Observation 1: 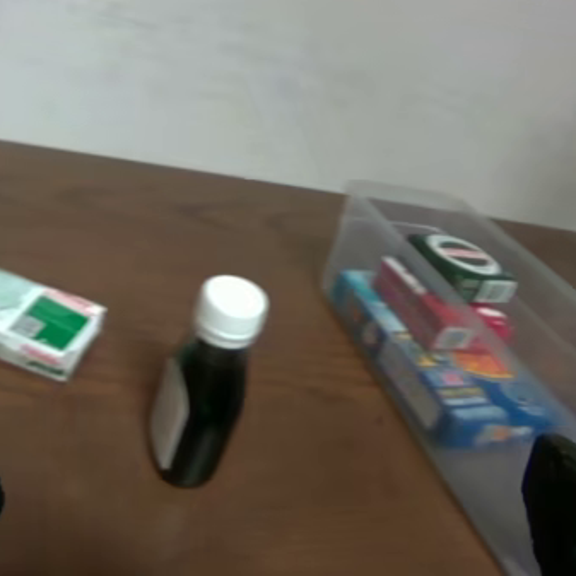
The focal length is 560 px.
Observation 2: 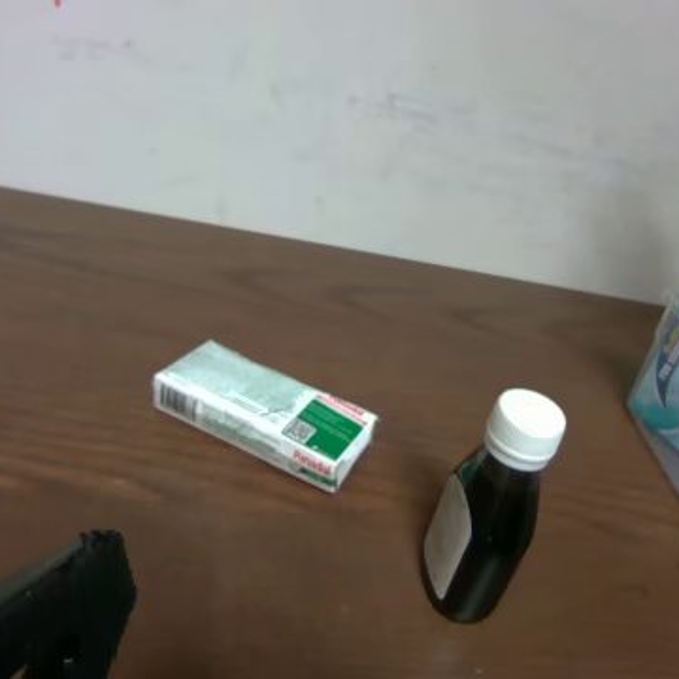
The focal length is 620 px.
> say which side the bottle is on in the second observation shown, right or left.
right
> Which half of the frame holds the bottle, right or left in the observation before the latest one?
left
